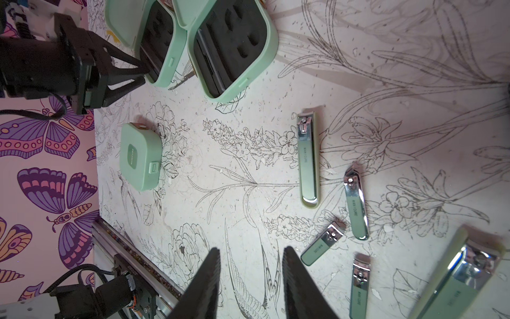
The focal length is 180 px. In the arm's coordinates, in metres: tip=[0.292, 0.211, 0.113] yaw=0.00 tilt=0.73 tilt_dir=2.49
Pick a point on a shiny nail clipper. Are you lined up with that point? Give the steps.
Shiny nail clipper: at (307, 136)
Going straight down, the gripper lands at: (311, 207)
Gap right in the image ≈ -0.002 m
Gap up in the image ≈ 0.065 m
Image right, in the arm's axes = (cos(yaw), sin(yaw)) = (cos(0.00), sin(0.00)) = (1.000, 0.000)
Image up, in the arm's axes = (-sin(yaw), cos(yaw)) = (0.000, 1.000)
Move = gap right × image right + gap up × image up = -0.002 × (1.000, 0.000) + 0.065 × (0.000, 1.000) = (-0.002, 0.065) m
Goal = tip + move = (0.292, 0.211) + (-0.002, 0.065) = (0.290, 0.276) m
Distance to move = √((-0.002)² + 0.065²) = 0.065 m
Lined up (within 0.02 m)? 0.065 ≥ 0.02, so no
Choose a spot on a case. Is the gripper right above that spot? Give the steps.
Case: at (140, 21)
Going straight down, the gripper lands at: (311, 207)
Gap right in the image ≈ -0.286 m
Gap up in the image ≈ 0.253 m
Image right, in the arm's axes = (cos(yaw), sin(yaw)) = (cos(0.00), sin(0.00)) = (1.000, 0.000)
Image up, in the arm's axes = (-sin(yaw), cos(yaw)) = (0.000, 1.000)
Move = gap right × image right + gap up × image up = -0.286 × (1.000, 0.000) + 0.253 × (0.000, 1.000) = (-0.286, 0.253) m
Goal = tip + move = (0.292, 0.211) + (-0.286, 0.253) = (0.006, 0.464) m
Distance to move = √((-0.286)² + 0.253²) = 0.382 m
Lined up (within 0.02 m)? 0.382 ≥ 0.02, so no
